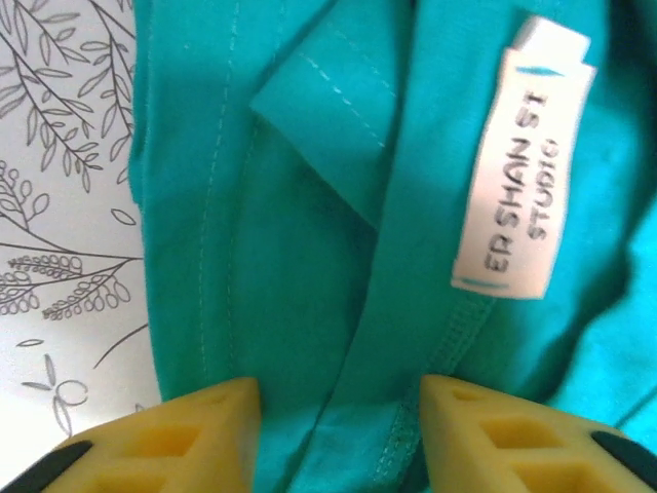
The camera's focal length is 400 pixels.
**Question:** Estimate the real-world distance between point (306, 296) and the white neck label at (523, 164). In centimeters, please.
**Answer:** approximately 5.1 centimeters

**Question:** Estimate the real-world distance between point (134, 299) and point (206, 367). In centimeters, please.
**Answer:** approximately 2.3 centimeters

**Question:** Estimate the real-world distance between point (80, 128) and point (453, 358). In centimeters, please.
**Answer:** approximately 9.6 centimeters

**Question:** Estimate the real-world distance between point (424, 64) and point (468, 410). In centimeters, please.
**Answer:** approximately 6.4 centimeters

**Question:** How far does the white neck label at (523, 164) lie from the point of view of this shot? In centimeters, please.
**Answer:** approximately 7.6 centimeters

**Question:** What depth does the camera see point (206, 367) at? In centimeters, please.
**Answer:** approximately 9.1 centimeters

